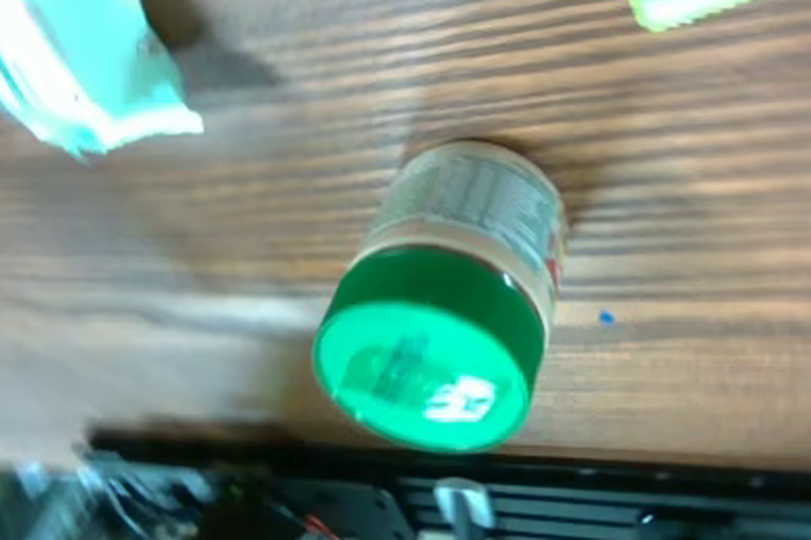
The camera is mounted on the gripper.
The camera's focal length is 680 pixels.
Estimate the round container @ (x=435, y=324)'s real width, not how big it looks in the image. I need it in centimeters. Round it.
6
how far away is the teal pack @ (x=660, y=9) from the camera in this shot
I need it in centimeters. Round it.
16
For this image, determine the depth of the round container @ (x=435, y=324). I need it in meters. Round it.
0.18
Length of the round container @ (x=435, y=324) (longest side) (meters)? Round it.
0.10
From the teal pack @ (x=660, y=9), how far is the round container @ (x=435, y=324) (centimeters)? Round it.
9
